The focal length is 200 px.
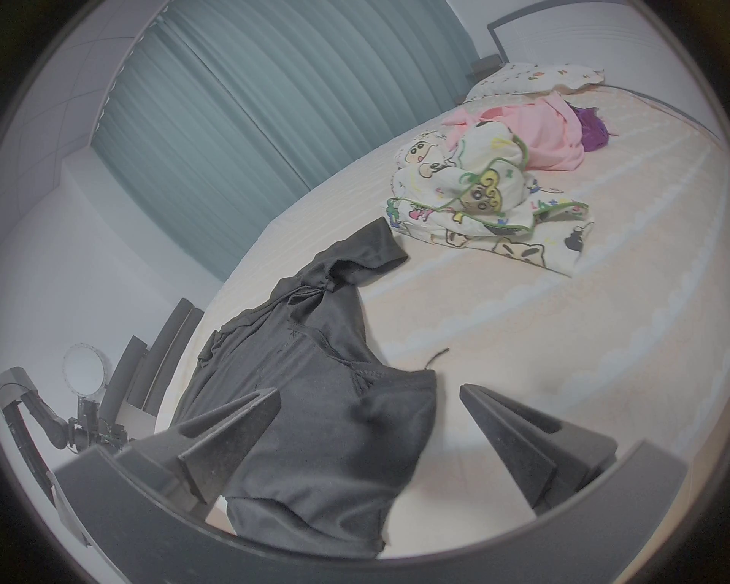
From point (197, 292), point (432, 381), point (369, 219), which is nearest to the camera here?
point (432, 381)

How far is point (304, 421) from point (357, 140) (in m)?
1.647

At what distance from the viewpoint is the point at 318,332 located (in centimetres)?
20.0

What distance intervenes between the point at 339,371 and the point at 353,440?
0.060m

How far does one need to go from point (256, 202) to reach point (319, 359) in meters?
1.842

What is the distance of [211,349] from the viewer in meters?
0.370

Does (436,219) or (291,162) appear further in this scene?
(291,162)

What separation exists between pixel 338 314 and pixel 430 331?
95 mm

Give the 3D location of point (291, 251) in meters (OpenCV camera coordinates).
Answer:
(-0.190, -0.106, 0.490)

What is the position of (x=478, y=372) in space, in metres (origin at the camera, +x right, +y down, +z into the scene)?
(0.074, 0.051, 0.111)

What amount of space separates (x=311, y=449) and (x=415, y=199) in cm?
26.6

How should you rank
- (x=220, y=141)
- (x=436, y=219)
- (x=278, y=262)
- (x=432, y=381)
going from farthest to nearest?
1. (x=220, y=141)
2. (x=278, y=262)
3. (x=436, y=219)
4. (x=432, y=381)

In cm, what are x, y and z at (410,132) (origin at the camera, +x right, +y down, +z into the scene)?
(24.6, -85.0, 85.5)

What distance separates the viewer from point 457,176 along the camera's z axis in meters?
0.151

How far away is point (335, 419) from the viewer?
0.131m

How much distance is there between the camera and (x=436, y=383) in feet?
0.364

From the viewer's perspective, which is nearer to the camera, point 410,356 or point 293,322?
point 410,356

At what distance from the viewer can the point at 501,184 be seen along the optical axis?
0.417ft

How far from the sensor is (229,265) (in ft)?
6.510

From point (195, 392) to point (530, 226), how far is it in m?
0.580

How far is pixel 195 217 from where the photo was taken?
5.048 feet

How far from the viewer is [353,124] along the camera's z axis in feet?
3.787
